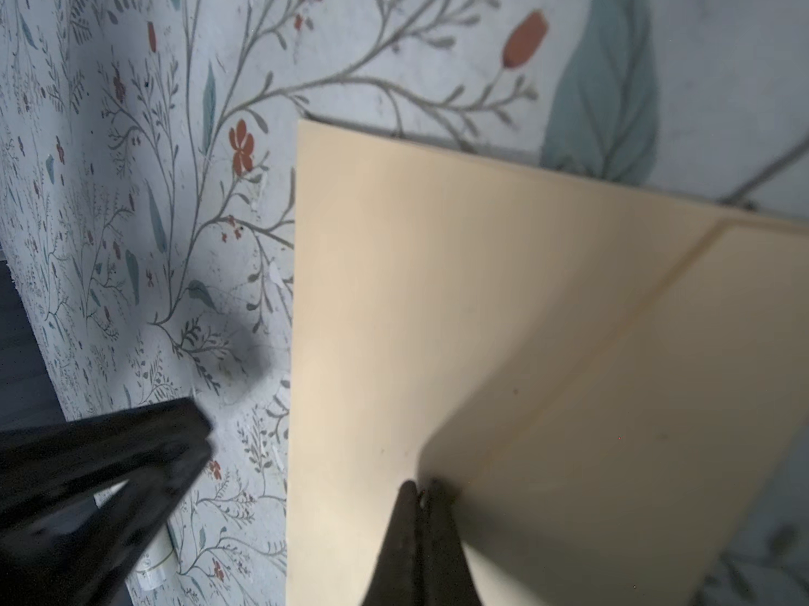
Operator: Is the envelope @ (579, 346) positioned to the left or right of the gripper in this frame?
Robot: right
